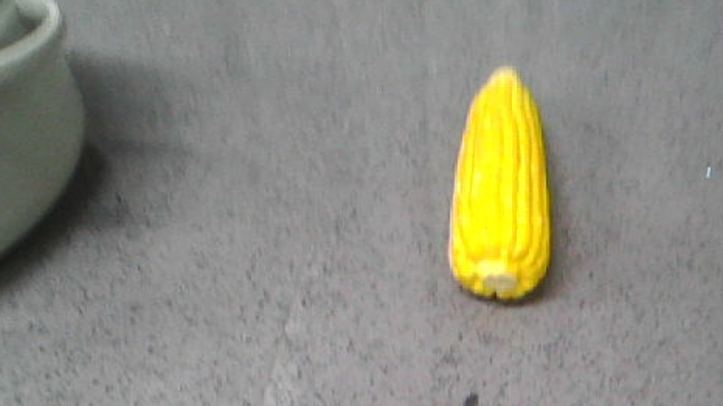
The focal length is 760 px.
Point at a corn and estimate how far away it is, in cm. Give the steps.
Position in the image: (500, 217)
Endpoints: (455, 182), (546, 182)
Size in pixels = 546 - 455 = 91 px
Physical size ≈ 4.8 cm
Distance = focal length · physical size / size in pixels = 760 · 4.8 / 91 = 40.1 cm
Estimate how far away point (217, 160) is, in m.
0.47
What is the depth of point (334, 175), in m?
0.46
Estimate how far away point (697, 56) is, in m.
0.55
